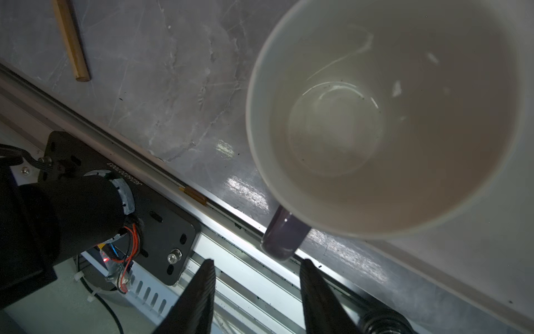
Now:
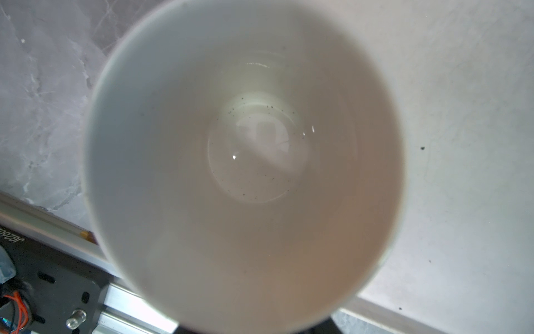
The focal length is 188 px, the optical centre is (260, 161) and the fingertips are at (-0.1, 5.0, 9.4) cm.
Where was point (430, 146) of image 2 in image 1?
out of view
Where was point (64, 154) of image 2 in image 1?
[183, 115]
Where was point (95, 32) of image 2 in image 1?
[223, 17]
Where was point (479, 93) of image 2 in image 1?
out of view
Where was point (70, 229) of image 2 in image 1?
[175, 182]
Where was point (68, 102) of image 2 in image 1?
[194, 73]
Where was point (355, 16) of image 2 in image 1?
out of view
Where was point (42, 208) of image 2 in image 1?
[159, 159]
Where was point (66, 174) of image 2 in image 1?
[182, 132]
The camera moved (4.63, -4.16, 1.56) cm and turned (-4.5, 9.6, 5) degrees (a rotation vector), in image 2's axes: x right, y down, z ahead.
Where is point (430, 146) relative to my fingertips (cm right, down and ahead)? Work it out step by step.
In image 1: out of view, so can't triangulate
Depth ≈ 12.9 cm
Right of the camera = (x - centre x) · depth / focal length = (430 - 260) · 12.9 / 188 = 11.7 cm
Down from the camera = (y - centre y) · depth / focal length = (146 - 161) · 12.9 / 188 = -1.0 cm
Offset = (right, down, depth) - fingertips = (11.7, -1.0, 12.9) - (-0.1, 5.0, 9.4) = (11.8, -6.0, 3.5) cm
Between the fingers? no
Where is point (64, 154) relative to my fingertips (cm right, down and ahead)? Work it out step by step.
In image 1: (183, 115)
Lens distortion: small
With the camera's turn undone = (183, 115) rotated by (4.5, -9.6, -5) degrees = (136, 103)
Shift in x = 136 - 64 = 72 px
Pixels from centre = 136 - 260 = -124 px
Depth = (focal length · move right - pixels from centre · move ahead) / shift = (188 · 4.63 - (-124) · 1.56) / 72 = (870.44 - (-193.44)) / 72 = 1063.88 / 72 = 14.8 cm
Right of the camera = (x - centre x) · depth / focal length = (64 - 260) · 14.8 / 188 = -15.4 cm
Down from the camera = (y - centre y) · depth / focal length = (154 - 161) · 14.8 / 188 = -0.6 cm
Offset = (right, down, depth) - fingertips = (-15.4, -0.6, 14.8) - (-0.1, 5.0, 9.4) = (-15.3, -5.6, 5.4) cm
Between the fingers? no
